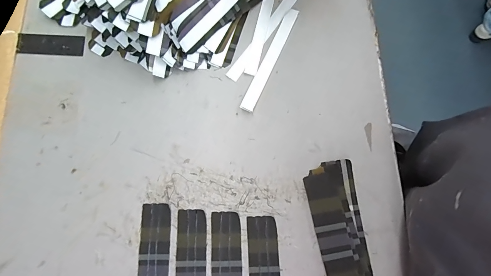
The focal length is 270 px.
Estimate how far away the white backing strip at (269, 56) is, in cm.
33.0
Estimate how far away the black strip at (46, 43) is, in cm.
35.2
